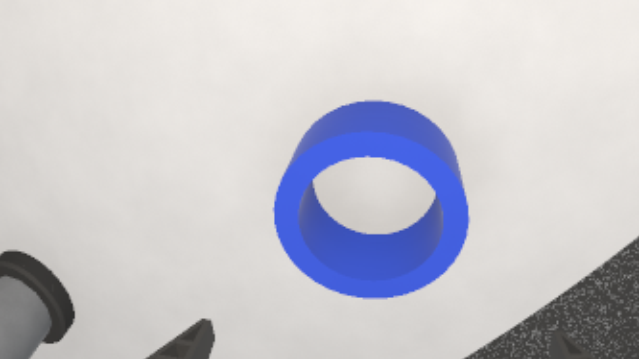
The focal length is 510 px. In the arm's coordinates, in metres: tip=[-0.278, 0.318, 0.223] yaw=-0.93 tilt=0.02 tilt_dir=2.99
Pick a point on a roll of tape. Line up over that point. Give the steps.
Roll of tape: at (363, 252)
Where the gripper would land: (392, 141)
Error right in the picture ≈ -0.014 m
Error up in the picture ≈ -0.064 m
Picture right, in the arm's axes = (cos(yaw), sin(yaw)) = (cos(-0.93), sin(-0.93)) = (0.598, -0.802)
Picture up, in the arm's axes = (-sin(yaw), cos(yaw)) = (0.802, 0.598)
Move = error right * picture right + error up * picture up = -0.014 * (0.598, -0.802) + (-0.064) * (0.802, 0.598) = (-0.060, -0.027) m
Goal = tip + move = (-0.278, 0.318) + (-0.060, -0.027) = (-0.338, 0.291) m
Length of the move = sqrt((-0.060)^2 + (-0.027)^2) = 0.066 m
Lined up before moving (within 0.02 m)? 0.066 >= 0.02, so no
